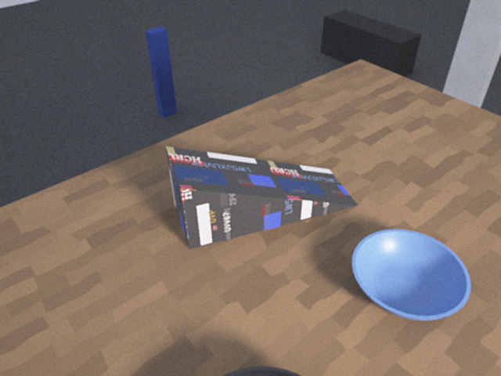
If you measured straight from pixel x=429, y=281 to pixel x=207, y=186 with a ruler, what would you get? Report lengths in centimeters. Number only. 22.1
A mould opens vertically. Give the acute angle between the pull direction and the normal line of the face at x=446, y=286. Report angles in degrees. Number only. 44
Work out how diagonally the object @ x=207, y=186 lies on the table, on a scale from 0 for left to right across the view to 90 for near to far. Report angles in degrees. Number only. 19
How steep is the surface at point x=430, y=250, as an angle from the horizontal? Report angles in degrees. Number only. 56
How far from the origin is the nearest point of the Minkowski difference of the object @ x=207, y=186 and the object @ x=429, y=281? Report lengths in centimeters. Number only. 6.5
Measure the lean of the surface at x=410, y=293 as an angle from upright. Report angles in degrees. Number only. 90
